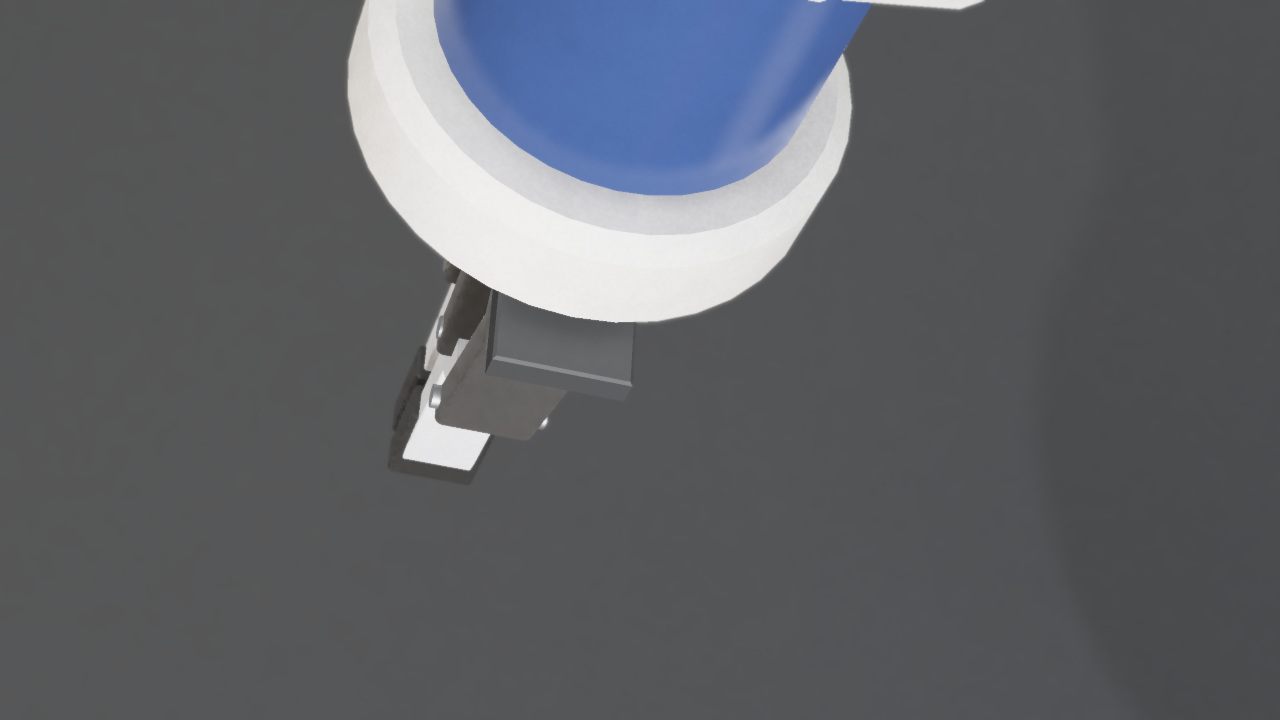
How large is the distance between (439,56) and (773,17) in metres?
0.066

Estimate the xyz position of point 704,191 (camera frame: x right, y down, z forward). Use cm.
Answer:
(1.0, -2.7, 41.2)

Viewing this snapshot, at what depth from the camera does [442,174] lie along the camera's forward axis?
0.407 meters

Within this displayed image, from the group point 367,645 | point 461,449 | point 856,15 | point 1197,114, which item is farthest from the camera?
point 1197,114

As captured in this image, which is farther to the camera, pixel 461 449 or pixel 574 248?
pixel 461 449

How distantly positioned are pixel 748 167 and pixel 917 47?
23.75 inches

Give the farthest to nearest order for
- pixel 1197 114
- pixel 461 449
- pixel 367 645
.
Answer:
1. pixel 1197 114
2. pixel 367 645
3. pixel 461 449

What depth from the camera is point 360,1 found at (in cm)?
100.8

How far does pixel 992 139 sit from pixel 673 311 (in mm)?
577

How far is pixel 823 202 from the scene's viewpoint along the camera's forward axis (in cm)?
96.8

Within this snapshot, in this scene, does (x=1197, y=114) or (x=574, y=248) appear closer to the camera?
(x=574, y=248)

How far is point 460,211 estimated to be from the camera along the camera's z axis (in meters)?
0.409

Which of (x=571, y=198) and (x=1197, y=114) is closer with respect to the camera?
(x=571, y=198)

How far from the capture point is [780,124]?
405 millimetres

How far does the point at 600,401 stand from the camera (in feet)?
3.045

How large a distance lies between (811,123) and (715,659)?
0.475 metres

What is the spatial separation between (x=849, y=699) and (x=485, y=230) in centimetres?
49.6

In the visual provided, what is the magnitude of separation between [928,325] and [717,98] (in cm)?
56.6

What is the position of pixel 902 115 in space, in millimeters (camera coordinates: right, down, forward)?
(99, -92, 987)

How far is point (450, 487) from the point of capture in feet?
2.990

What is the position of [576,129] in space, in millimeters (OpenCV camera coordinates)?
(-10, -35, 396)

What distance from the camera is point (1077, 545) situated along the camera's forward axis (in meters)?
0.904

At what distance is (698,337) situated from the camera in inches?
37.04
